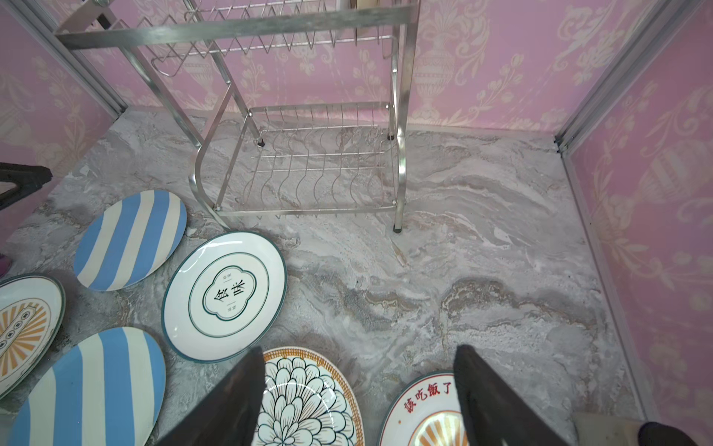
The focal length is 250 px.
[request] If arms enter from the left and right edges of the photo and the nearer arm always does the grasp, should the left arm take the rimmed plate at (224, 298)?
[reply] yes
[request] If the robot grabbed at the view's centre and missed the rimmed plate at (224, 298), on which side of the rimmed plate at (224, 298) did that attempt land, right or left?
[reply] right
